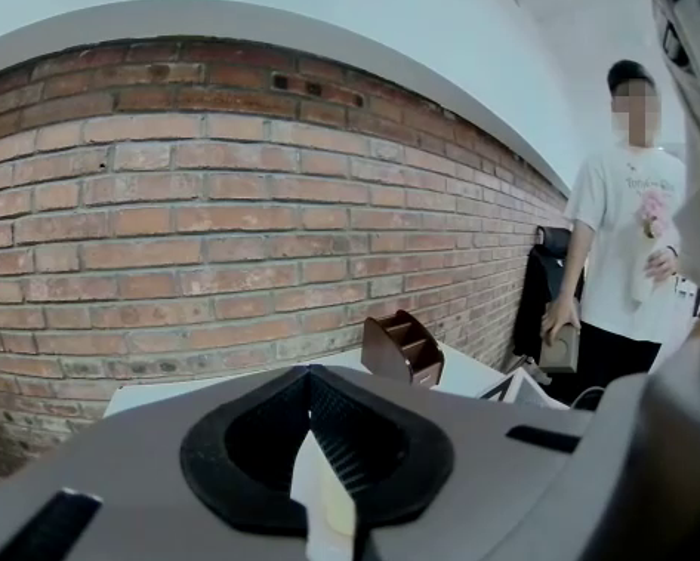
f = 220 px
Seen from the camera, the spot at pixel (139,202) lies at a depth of 26 centimeters.
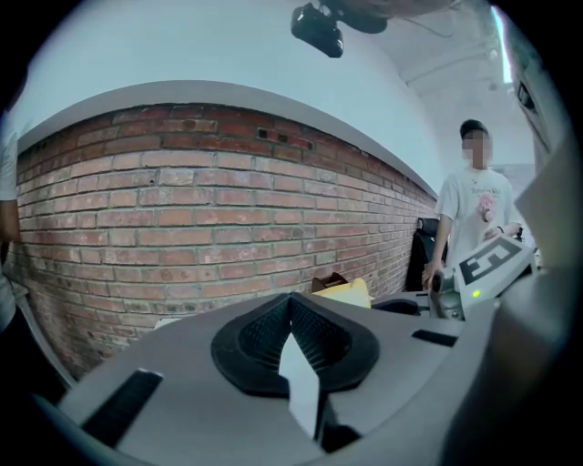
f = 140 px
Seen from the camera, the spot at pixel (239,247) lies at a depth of 41 centimeters.
